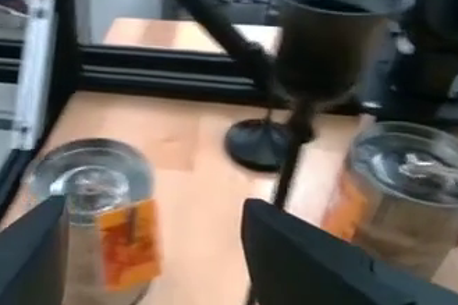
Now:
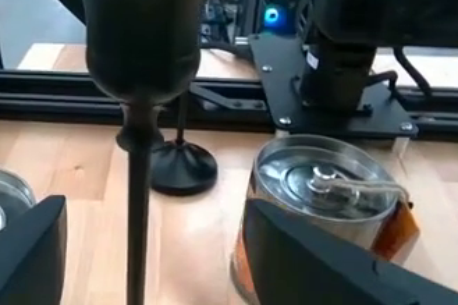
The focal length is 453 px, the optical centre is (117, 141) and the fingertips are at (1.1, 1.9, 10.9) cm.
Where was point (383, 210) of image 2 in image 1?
out of view
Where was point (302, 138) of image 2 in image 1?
[398, 126]
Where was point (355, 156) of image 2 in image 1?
[450, 145]
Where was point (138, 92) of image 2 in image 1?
[304, 97]
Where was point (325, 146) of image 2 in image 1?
[419, 134]
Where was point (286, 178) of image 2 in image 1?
[379, 162]
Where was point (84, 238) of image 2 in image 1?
[177, 206]
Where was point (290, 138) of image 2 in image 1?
[386, 125]
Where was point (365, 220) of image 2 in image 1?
[457, 206]
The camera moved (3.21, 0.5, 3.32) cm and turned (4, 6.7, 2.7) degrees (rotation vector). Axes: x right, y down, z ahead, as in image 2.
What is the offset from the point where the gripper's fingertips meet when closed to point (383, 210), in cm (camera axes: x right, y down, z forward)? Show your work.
Match in image 1: out of view, so can't triangulate
Depth by eye: about 22.4 cm
Right of the camera: about 13.3 cm
Down from the camera: about 3.5 cm
From the fingertips = (right, down, depth) - fingertips = (13.3, 3.5, 22.4) - (1.1, 1.9, 10.9) = (12.2, 1.6, 11.5) cm
Between the fingers? no
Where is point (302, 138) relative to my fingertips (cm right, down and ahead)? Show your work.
Match in image 1: (398, 126)
Lens distortion: small
Corrected for the turn = (398, 126) rotated by (-4, -6.7, -2.7) degrees = (329, 146)
Parallax in x = 329 - 302 = 27 px
Pixels from centre = 329 - 117 = 212 px
Depth = (focal length * move right - pixels from centre * move ahead) / parallax = (453 * 3.21 - 212 * 3.32) / 27 = (1454.13 - 703.84) / 27 = 750.29 / 27 = 27.8 cm
Right of the camera = (x - centre x) * depth / focal length = (302 - 117) * 27.8 / 453 = 11.4 cm
Down from the camera = (y - centre y) * depth / focal length = (138 - 141) * 27.8 / 453 = -0.2 cm
From the fingertips = (right, down, depth) - fingertips = (11.4, -0.2, 27.8) - (1.1, 1.9, 10.9) = (10.3, -2.1, 16.9) cm
Between the fingers? no
